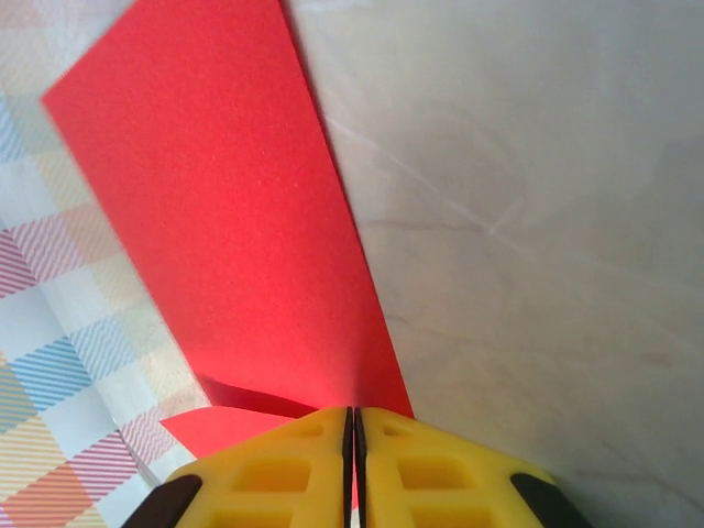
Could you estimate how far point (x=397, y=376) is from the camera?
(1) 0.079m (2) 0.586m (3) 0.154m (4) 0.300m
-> 1
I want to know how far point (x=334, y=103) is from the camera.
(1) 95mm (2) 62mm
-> 2
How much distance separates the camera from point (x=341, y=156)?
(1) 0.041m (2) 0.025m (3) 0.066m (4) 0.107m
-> 3
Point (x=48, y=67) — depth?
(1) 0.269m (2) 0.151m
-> 2
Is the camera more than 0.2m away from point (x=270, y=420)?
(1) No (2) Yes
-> 1
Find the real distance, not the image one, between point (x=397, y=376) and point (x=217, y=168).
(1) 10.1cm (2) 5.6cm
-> 2
